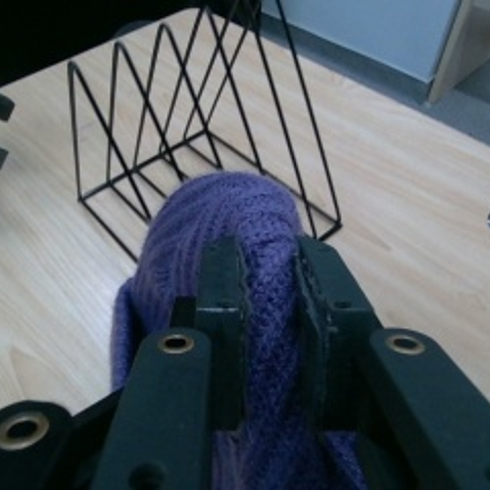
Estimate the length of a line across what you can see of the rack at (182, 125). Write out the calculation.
Physical size: about 26.7 cm
Opposite edges: (74, 156), (313, 114)
Size in the image = sqrt((313 - 74)^2 + (156 - 114)^2) = 243 px
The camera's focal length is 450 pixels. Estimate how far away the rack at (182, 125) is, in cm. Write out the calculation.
Depth = focal length * physical size / size in the image = 450 * 26.7 / 243 = 49.4 cm
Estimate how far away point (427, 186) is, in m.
0.42
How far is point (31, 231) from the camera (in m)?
0.41
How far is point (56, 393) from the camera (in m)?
0.31
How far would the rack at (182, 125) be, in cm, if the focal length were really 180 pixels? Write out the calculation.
Depth = focal length * physical size / size in the image = 180 * 26.7 / 243 = 19.8 cm
